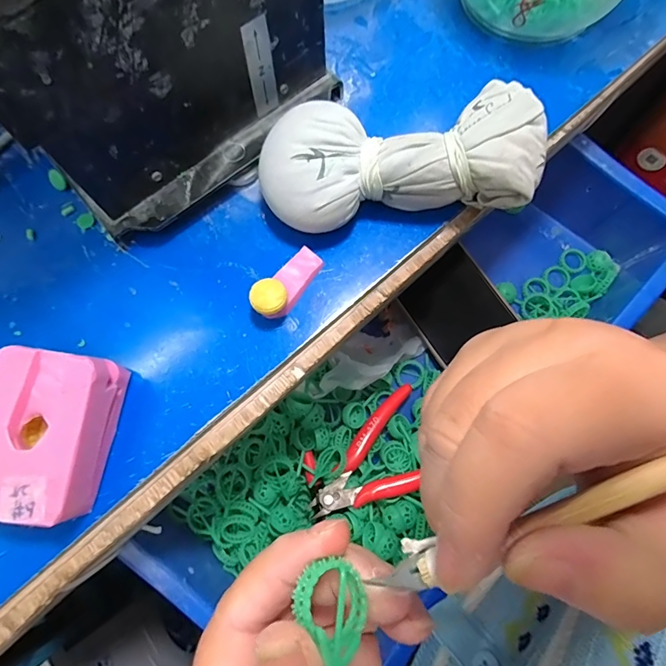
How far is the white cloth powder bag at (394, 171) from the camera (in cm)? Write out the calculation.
Edge pixels: (259, 173), (548, 140)
Actual size ≈ 15.2 cm
Apparent size = √((548 − 259)² + (173 − 140)²) = 291 px
Focal length ≈ 410 px
Distance = focal length × actual size ÷ apparent size = 410 × 15.2 ÷ 291 = 21.4 cm
